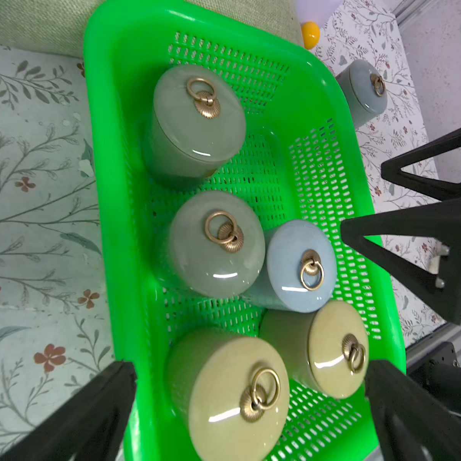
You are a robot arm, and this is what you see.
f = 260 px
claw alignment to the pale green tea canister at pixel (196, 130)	Left by 46mm, then up by 62mm.
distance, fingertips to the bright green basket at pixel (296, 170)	289mm.
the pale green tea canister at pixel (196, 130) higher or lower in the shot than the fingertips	Higher.
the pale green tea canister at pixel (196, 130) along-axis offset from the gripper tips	141mm.
